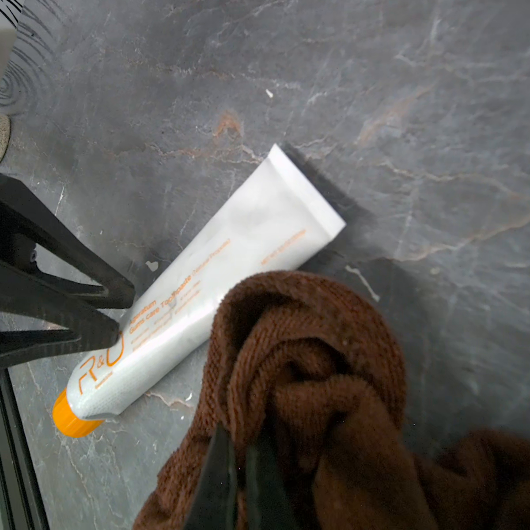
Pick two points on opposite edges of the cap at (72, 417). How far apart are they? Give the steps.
Physical span: about 2.4 cm
Opposite edges: (55, 402), (90, 433)
Span in pixels = sqrt((90 - 55)^2 + (433 - 402)^2) = 47 px
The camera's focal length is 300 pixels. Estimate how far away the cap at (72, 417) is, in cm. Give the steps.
Depth = focal length * physical span / span in pixels = 300 * 2.4 / 47 = 15.3 cm
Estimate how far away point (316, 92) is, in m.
0.124
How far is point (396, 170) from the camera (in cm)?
10.2
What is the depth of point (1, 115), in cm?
37.1
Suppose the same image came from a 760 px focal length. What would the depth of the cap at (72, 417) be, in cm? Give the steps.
Depth = focal length * physical span / span in pixels = 760 * 2.4 / 47 = 38.8 cm
